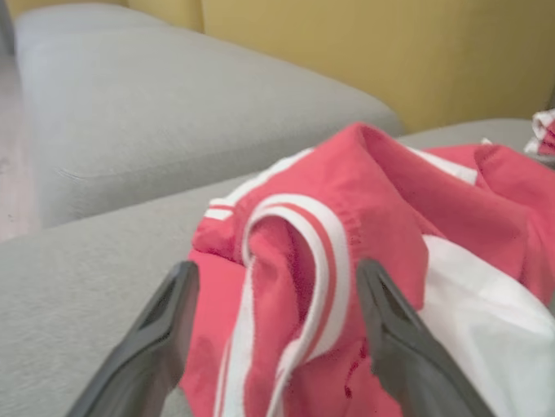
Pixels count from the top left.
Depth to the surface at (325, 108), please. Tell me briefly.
Somewhere near 638 mm.
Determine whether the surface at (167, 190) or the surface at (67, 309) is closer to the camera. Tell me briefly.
That would be the surface at (67, 309).
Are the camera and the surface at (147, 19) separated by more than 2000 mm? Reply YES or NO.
NO.
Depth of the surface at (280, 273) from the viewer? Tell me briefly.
I'd estimate 114 mm.
